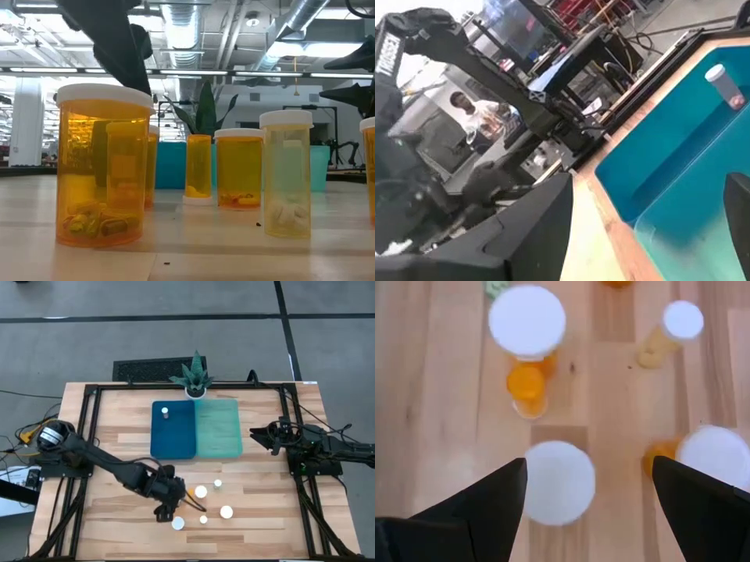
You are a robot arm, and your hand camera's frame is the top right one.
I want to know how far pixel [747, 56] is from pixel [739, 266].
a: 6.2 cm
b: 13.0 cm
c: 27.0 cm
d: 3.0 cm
c
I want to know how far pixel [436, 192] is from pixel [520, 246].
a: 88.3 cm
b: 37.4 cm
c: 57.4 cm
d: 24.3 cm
b
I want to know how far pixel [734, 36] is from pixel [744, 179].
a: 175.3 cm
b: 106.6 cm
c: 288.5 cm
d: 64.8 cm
d
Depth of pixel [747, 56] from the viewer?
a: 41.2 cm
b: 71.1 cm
a
